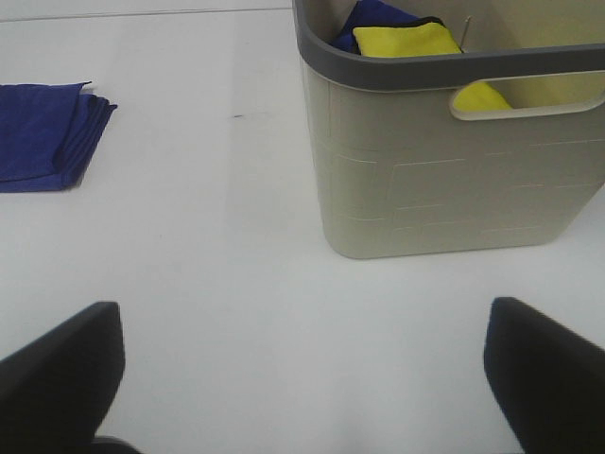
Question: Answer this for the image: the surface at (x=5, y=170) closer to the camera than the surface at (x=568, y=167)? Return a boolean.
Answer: false

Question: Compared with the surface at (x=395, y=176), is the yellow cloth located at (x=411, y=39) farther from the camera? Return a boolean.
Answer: true

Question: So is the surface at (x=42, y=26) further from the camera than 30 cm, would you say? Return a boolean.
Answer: true

